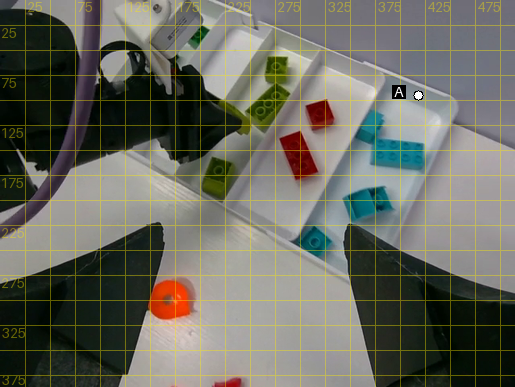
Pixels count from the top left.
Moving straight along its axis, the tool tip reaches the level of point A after two hundred ninety-five millimetres.
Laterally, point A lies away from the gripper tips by two hundred fourteen millimetres right.
